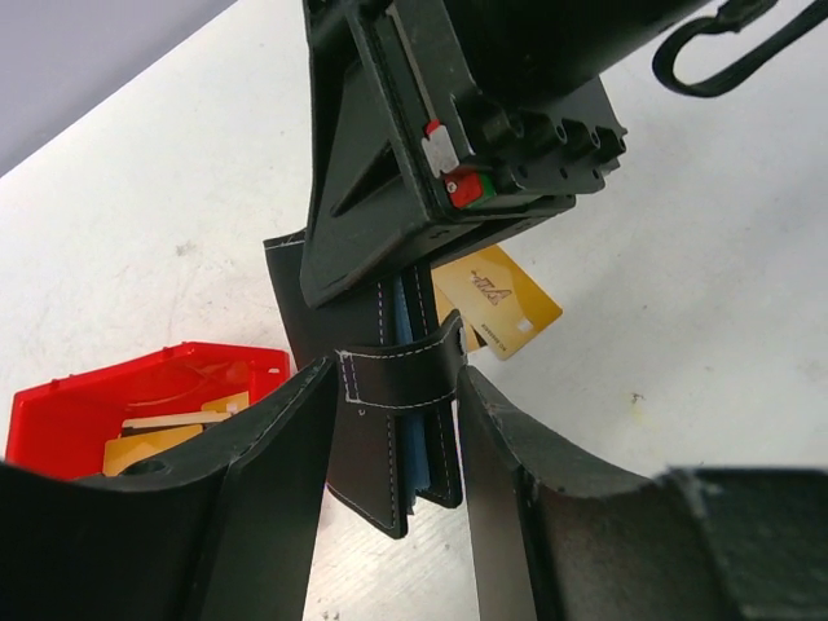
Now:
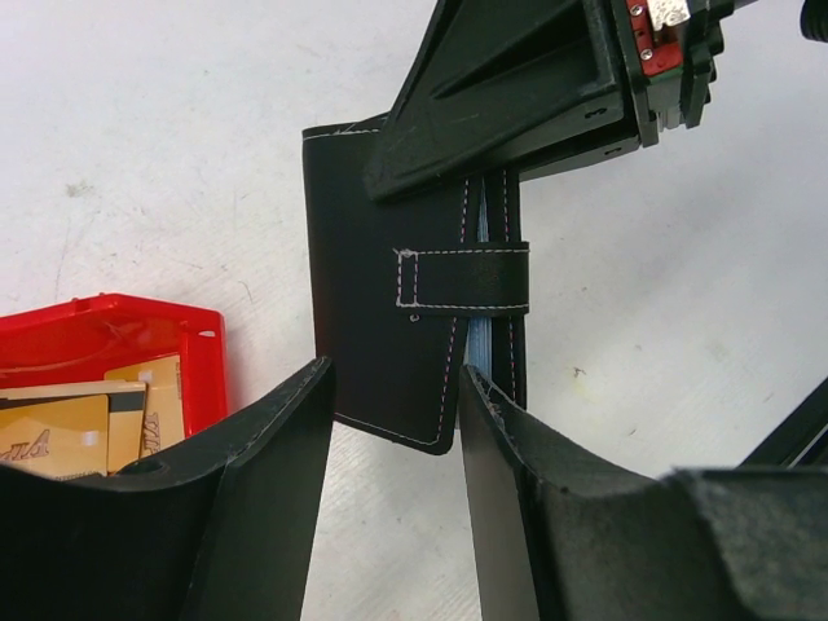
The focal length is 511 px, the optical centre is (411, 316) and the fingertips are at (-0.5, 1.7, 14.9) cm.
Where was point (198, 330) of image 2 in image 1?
[266, 368]
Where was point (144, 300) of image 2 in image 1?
[217, 346]
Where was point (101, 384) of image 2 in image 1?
[198, 415]
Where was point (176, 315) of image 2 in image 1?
[246, 356]
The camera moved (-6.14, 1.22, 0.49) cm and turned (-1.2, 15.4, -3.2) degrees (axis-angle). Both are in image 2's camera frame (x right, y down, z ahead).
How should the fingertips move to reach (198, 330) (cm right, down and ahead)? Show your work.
In image 1: (266, 368)
Lens distortion: small
Corrected for the turn = (266, 368) rotated by (1.2, -15.4, 3.2) degrees = (99, 350)
Shift in x = 99 - 198 = -99 px
Pixels from centre = 99 - 411 = -312 px
Depth = (focal length · move right - pixels from centre · move ahead) / shift = (511 · (-6.14) - (-312) · 0.49) / (-99) = (-3137.54 - (-152.88)) / (-99) = -2984.66 / (-99) = 30.1 cm
Right of the camera = (x - centre x) · depth / focal length = (198 - 411) · 30.1 / 511 = -12.5 cm
Down from the camera = (y - centre y) · depth / focal length = (330 - 316) · 30.1 / 511 = 0.8 cm
Offset = (right, down, depth) - fingertips = (-12.5, 0.8, 30.1) - (-0.5, 1.7, 14.9) = (-12.0, -0.9, 15.2) cm
Between the fingers? no
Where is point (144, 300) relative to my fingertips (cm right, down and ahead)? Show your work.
In image 1: (217, 346)
Lens distortion: small
Corrected for the turn = (217, 346) rotated by (1.2, -15.4, 3.2) degrees = (36, 322)
Shift in x = 36 - 144 = -108 px
Pixels from centre = 36 - 411 = -375 px
Depth = (focal length · move right - pixels from centre · move ahead) / shift = (511 · (-6.14) - (-375) · 0.49) / (-108) = (-3137.54 - (-183.75)) / (-108) = -2953.79 / (-108) = 27.3 cm
Right of the camera ≈ -14.4 cm
Down from the camera ≈ -0.8 cm
Offset = (right, down, depth) - fingertips = (-14.4, -0.8, 27.3) - (-0.5, 1.7, 14.9) = (-13.9, -2.5, 12.4) cm
Between the fingers? no
